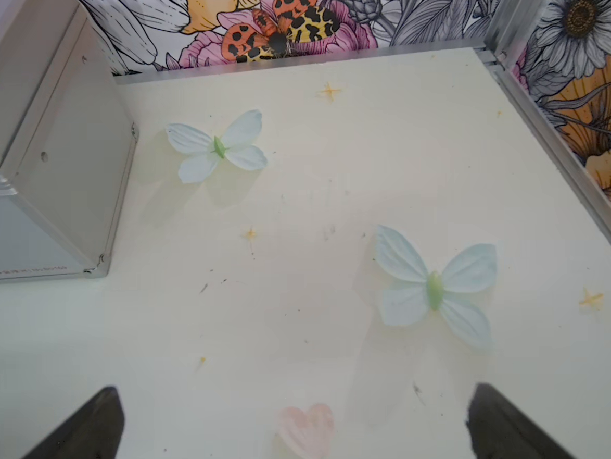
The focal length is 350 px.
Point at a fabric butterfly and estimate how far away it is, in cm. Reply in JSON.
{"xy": [302, 22], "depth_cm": 44.1}
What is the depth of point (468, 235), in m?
0.310
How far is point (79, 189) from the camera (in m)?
0.258
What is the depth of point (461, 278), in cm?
28.9
